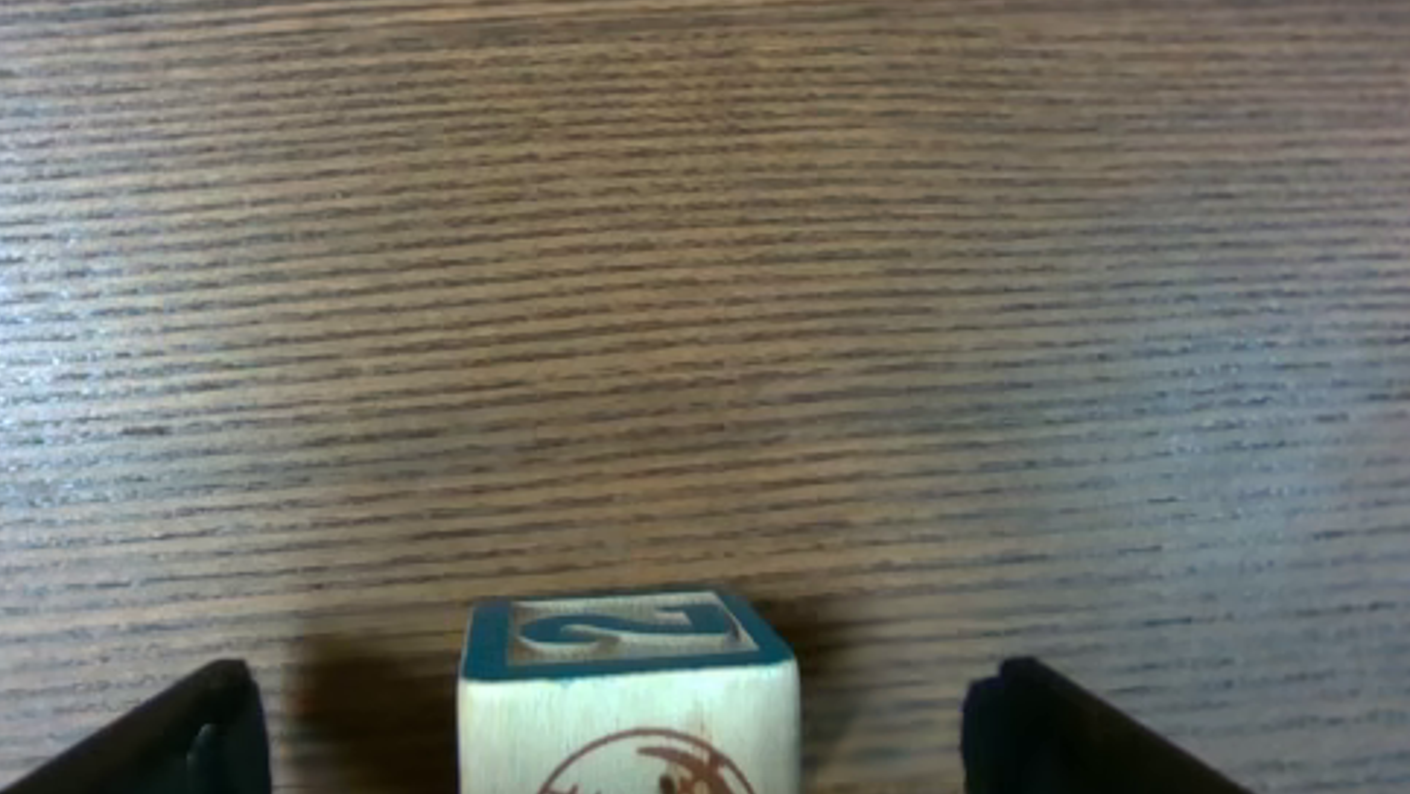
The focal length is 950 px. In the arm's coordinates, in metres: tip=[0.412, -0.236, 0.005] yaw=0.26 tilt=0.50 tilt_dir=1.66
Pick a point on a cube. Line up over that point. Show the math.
Cube: at (632, 769)
Where the gripper would land: (623, 711)
Offset right in the picture ≈ -0.001 m
Offset up in the picture ≈ 0.000 m
Picture right, in the arm's axes = (cos(yaw), sin(yaw)) = (cos(0.26), sin(0.26)) = (0.966, 0.257)
Picture up, in the arm's axes = (-sin(yaw), cos(yaw)) = (-0.257, 0.966)
Move = offset right * picture right + offset up * picture up = -0.001 * (0.966, 0.257) + 0.000 * (-0.257, 0.966) = (-0.001, 0.000) m
Target = tip + move = (0.412, -0.236) + (-0.001, 0.000) = (0.411, -0.236) m
Length of the move = sqrt((-0.001)^2 + 0.000^2) = 0.001 m
Lined up before the move (within 0.02 m)? 0.001 < 0.02, so yes
